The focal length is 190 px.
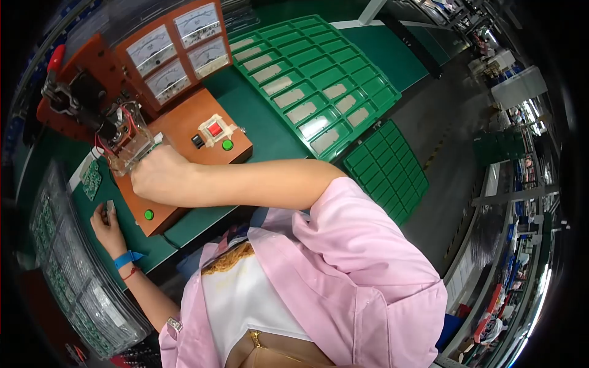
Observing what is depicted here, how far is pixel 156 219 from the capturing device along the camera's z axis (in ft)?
0.799

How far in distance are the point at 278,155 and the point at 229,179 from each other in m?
0.171

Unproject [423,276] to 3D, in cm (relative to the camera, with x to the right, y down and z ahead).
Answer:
(12.3, 8.8, 12.0)

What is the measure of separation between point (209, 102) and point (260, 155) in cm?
14.6

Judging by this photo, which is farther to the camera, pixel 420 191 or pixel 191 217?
pixel 420 191

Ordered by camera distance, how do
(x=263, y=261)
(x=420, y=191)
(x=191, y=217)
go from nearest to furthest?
(x=263, y=261) → (x=191, y=217) → (x=420, y=191)

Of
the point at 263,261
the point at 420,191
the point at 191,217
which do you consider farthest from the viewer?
the point at 420,191

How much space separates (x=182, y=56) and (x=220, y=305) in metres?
0.344

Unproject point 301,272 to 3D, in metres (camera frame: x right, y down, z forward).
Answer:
(0.016, 0.105, 0.194)

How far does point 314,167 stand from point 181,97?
10.08 inches

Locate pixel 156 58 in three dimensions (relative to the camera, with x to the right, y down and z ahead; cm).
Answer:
(-18.2, -16.8, 16.9)

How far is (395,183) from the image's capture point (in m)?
0.728

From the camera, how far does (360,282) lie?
15.0 centimetres

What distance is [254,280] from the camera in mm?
198

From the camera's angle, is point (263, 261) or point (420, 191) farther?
point (420, 191)

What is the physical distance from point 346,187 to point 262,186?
0.111 metres

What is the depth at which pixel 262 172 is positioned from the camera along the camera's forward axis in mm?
231

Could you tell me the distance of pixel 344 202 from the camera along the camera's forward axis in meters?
0.223

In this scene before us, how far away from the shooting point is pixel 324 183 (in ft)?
0.849

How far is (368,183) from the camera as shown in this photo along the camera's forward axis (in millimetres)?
697

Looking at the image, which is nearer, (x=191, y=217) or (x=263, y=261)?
(x=263, y=261)

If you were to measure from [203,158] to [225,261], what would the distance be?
0.520 ft

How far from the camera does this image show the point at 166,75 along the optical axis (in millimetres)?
209
